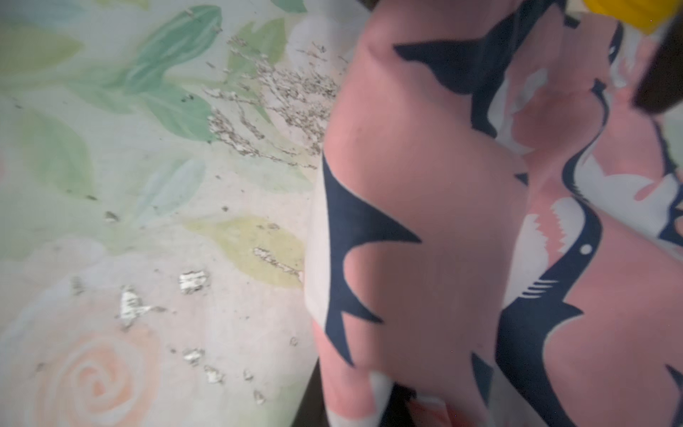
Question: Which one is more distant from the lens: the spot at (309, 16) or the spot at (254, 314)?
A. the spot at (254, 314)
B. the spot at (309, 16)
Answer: B.

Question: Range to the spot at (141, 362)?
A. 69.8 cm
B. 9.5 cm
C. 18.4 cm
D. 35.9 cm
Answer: B.

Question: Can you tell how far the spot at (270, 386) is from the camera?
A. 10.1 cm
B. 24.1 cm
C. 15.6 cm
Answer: A.

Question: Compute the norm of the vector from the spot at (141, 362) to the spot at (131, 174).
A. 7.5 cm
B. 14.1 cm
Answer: A.

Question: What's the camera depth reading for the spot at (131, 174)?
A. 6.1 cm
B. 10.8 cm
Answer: B.

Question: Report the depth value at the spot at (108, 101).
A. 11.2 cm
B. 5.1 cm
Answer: A.

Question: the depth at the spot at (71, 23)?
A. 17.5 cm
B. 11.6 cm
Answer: B.

